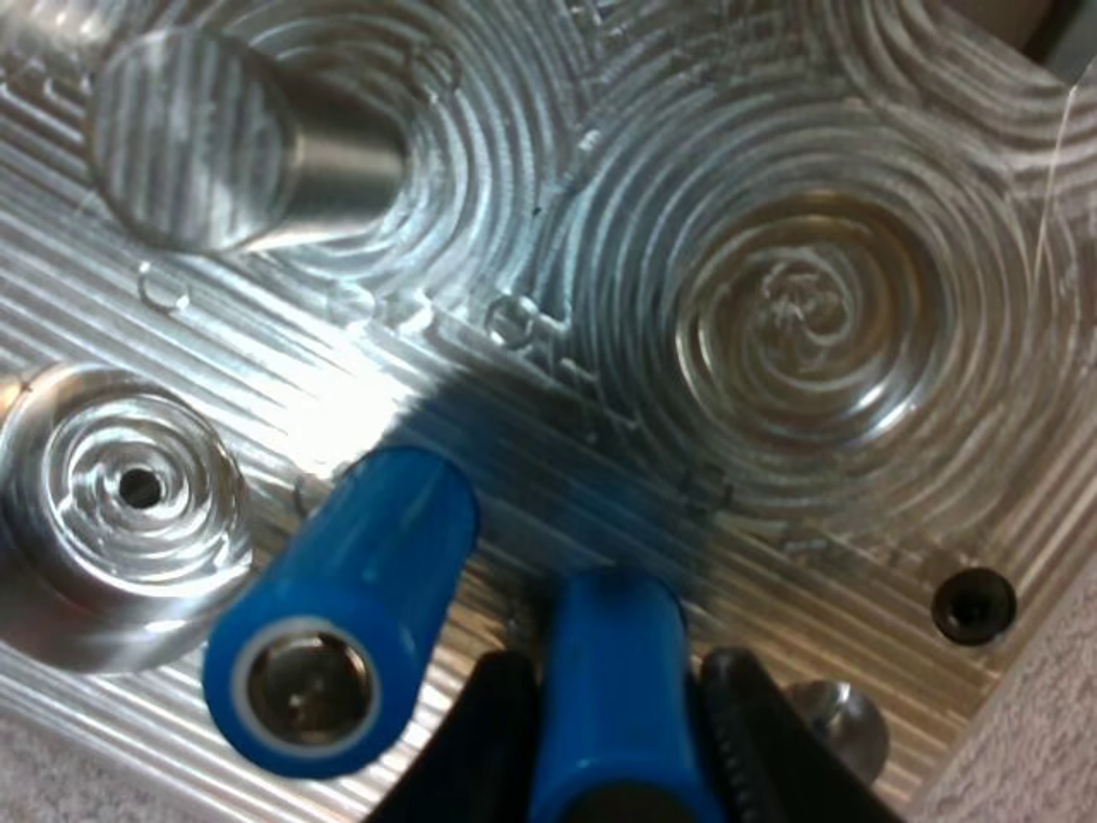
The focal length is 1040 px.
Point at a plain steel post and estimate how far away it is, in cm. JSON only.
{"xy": [223, 139], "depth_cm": 8.0}
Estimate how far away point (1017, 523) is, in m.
0.132
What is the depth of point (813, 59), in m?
0.119
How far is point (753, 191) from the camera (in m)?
0.123
